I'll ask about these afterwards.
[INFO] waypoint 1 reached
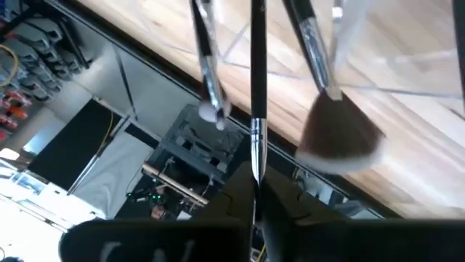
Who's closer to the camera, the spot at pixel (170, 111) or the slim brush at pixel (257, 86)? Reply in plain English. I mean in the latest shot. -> Closer: the slim brush at pixel (257, 86)
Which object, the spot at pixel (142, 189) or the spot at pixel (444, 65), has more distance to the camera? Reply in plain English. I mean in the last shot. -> The spot at pixel (142, 189) is more distant.
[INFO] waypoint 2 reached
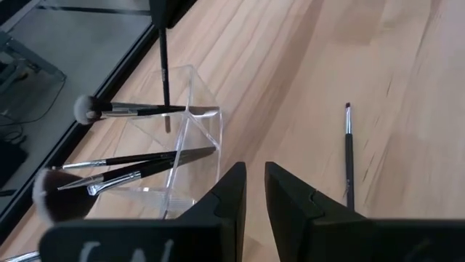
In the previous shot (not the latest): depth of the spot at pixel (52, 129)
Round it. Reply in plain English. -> Maybe 426 centimeters.
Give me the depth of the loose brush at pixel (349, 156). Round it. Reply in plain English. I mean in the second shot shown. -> Close to 22 centimeters.
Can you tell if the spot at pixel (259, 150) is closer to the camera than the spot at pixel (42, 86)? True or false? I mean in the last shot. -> True.
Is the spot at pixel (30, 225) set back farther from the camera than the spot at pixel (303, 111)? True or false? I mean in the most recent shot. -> True.
